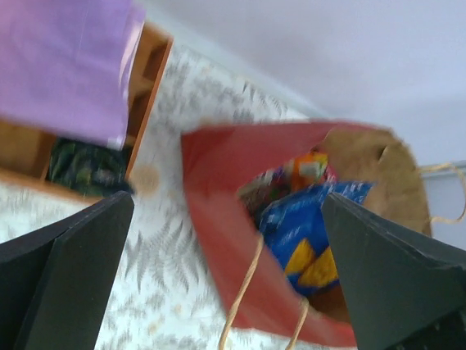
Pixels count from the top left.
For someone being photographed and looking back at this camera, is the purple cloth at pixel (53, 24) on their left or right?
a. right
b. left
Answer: a
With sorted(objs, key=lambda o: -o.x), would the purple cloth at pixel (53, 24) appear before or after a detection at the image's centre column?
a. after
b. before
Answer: a
